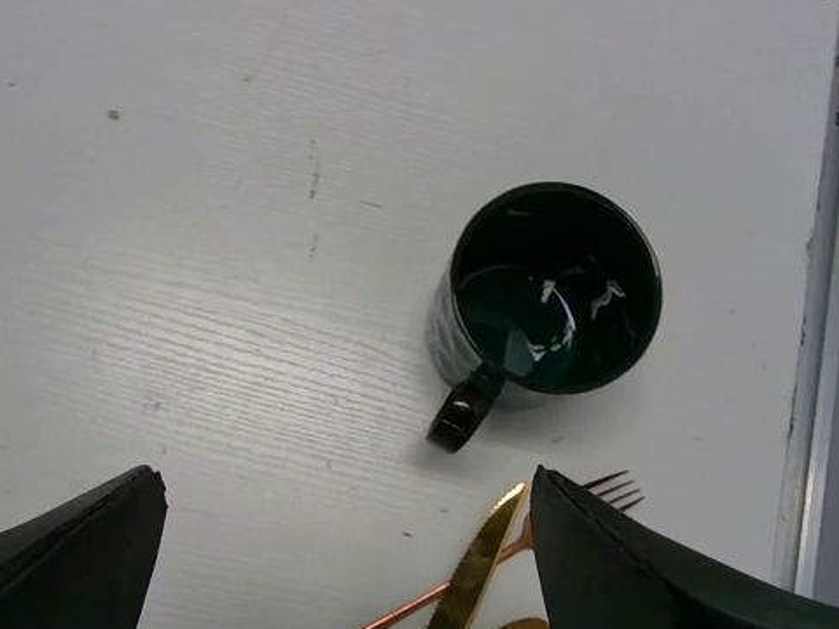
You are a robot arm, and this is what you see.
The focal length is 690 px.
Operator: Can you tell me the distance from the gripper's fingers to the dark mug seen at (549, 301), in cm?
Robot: 24.0 cm.
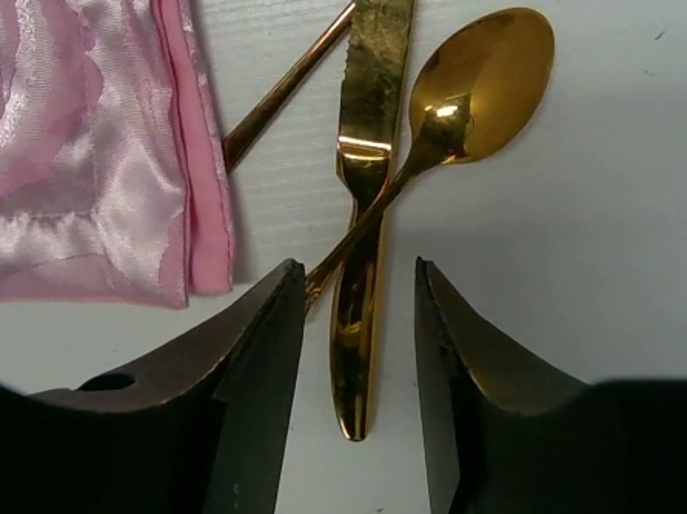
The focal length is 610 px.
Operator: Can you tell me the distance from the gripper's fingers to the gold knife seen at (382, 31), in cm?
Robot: 7.9 cm.
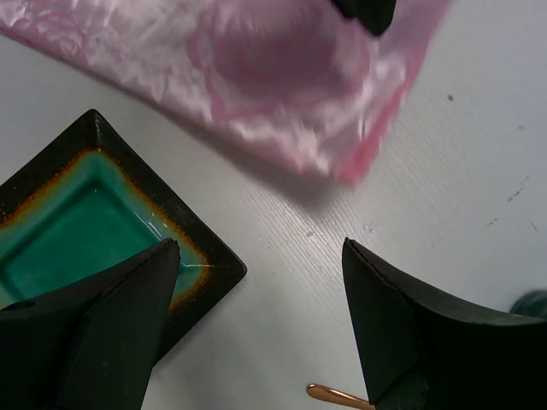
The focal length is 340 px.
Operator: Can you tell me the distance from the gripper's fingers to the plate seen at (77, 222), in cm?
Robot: 22.6 cm.
